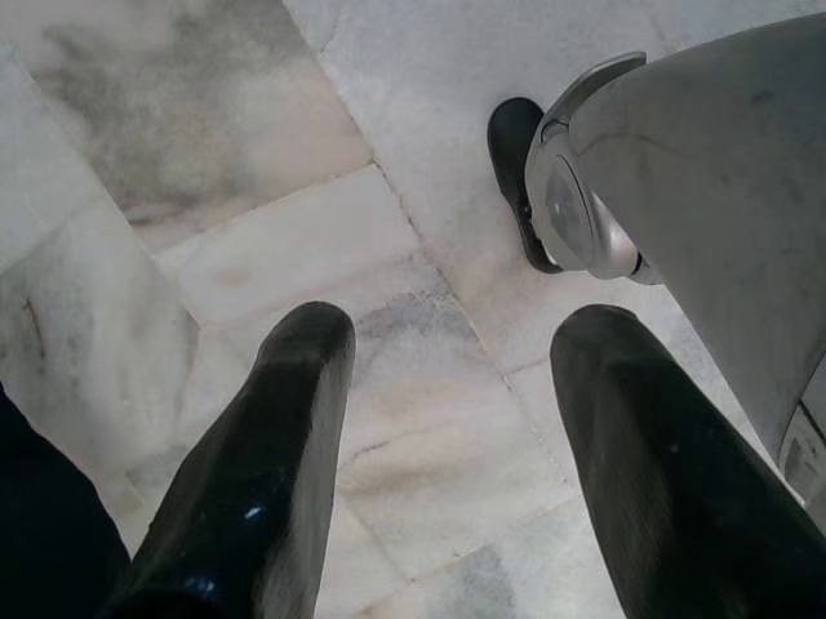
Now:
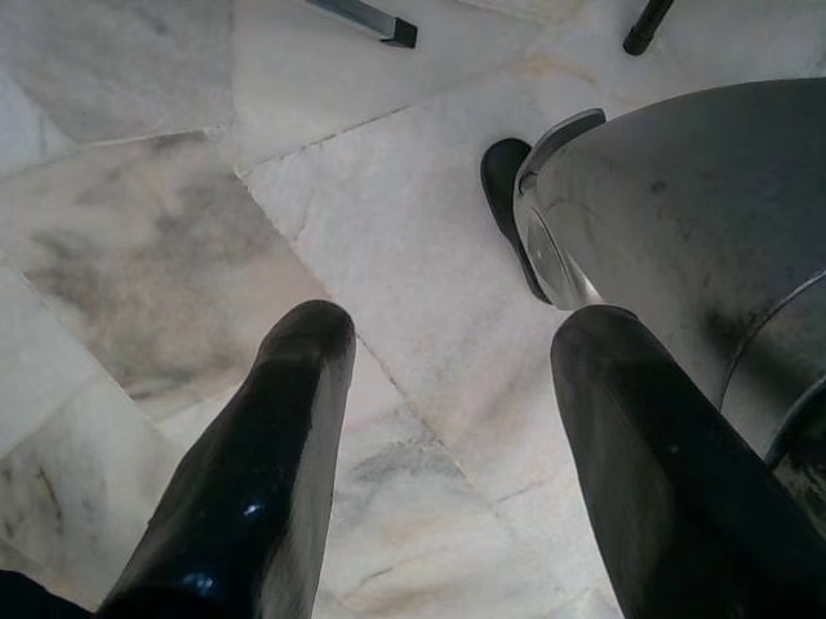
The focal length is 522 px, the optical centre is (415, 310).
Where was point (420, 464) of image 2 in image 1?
[430, 322]
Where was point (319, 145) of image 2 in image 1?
out of view
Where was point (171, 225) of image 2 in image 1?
[190, 25]
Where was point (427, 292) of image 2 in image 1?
[456, 121]
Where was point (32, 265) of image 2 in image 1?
[40, 63]
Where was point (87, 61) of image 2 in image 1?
out of view
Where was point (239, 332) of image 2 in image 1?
[251, 154]
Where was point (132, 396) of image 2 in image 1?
[131, 221]
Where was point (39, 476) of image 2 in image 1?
[25, 307]
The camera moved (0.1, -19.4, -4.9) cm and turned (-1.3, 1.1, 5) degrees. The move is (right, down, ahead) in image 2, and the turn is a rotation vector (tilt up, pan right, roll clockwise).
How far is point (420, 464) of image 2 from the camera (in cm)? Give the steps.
In image 1: (430, 322)
Lens distortion: small
With the camera's turn undone = (430, 322) rotated by (1.3, -1.1, -5) degrees = (420, 309)
Shift in y = 309 − 464 = -155 px
Pixels from centre = 309 − 310 = -1 px
Depth = (focal length × move down − pixels from centre × move ahead) ÷ shift = (522 × (-19.4) − (-1) × (-4.9)) ÷ (-155) = (-10126.8 − 4.9) ÷ (-155) = -10131.7 ÷ (-155) = 65.4 cm
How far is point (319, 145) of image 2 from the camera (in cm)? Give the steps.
In image 1: out of view, so can't triangulate
Estimated depth ≈ 55.4 cm
